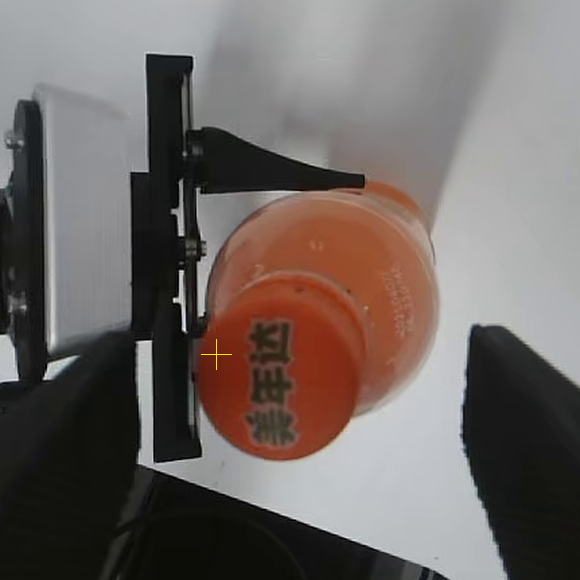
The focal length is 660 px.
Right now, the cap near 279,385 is ten millimetres from the gripper tips.
